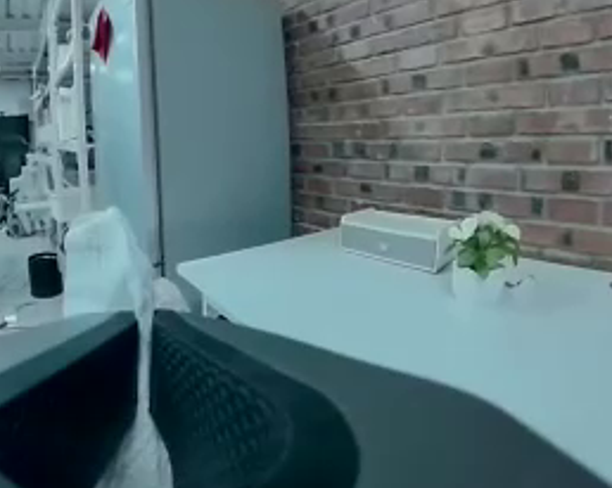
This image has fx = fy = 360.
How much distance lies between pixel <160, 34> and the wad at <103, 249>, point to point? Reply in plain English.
Taking depth into account, pixel <160, 34> and the wad at <103, 249> are 892 millimetres apart.

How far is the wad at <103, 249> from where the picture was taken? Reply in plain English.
The wad at <103, 249> is at a depth of 118 millimetres.

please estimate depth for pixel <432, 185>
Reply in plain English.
From where the picture was taken, pixel <432, 185> is about 967 millimetres away.

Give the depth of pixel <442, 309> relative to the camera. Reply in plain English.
Pixel <442, 309> is at a depth of 651 millimetres.

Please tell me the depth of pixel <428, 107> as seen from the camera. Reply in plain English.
The estimated depth of pixel <428, 107> from the camera is 909 millimetres.

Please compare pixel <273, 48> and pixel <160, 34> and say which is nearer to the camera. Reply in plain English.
In the depth comparison of pixel <273, 48> and pixel <160, 34>, the closer one is pixel <160, 34>.

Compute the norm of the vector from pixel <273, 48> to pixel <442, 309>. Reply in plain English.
The estimated distance from pixel <442, 309> to pixel <273, 48> is 885 millimetres.

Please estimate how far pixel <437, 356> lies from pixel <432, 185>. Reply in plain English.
The vector from pixel <437, 356> to pixel <432, 185> has a length of 543 millimetres.

